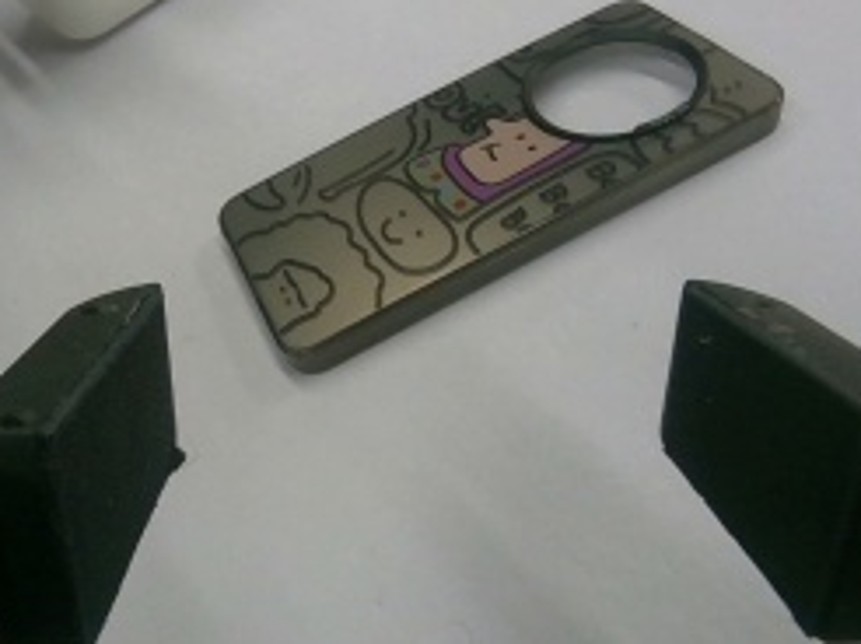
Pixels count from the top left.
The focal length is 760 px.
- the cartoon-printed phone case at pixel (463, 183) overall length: 16.1 cm.
